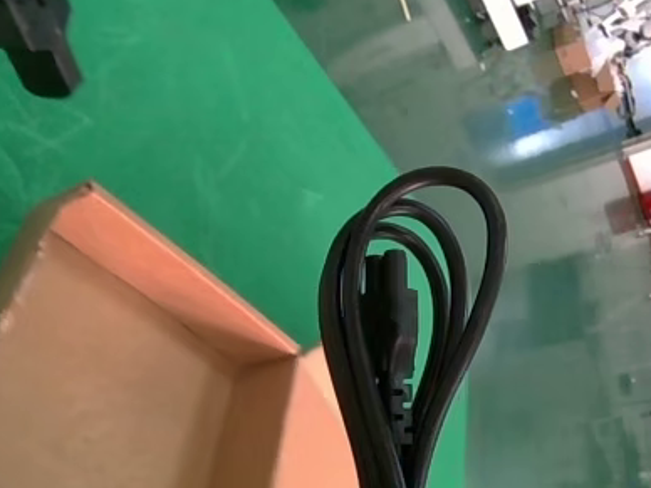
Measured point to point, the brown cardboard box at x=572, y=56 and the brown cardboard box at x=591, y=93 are 41.4 cm apart.
